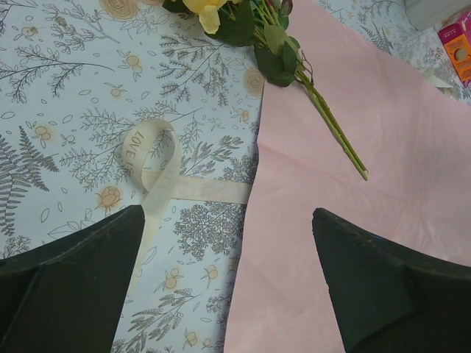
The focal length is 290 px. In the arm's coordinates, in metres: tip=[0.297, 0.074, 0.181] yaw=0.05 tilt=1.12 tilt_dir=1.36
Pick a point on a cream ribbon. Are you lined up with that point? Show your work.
Cream ribbon: at (168, 181)
Where the gripper would land, going straight down: (152, 222)
Error right in the image ~ 0.012 m
Error up in the image ~ 0.041 m
Image right, in the arm's axes = (cos(yaw), sin(yaw)) = (cos(0.05), sin(0.05)) = (0.999, 0.050)
Image up, in the arm's axes = (-sin(yaw), cos(yaw)) = (-0.050, 0.999)
Move = error right * image right + error up * image up = 0.012 * (0.999, 0.050) + 0.041 * (-0.050, 0.999) = (0.010, 0.042) m
New position = tip + move = (0.297, 0.074) + (0.010, 0.042) = (0.307, 0.116) m
Length of the move = sqrt(0.010**2 + 0.042**2) = 0.043 m
Lined up (within 0.02 m)? 0.043 >= 0.02, so no
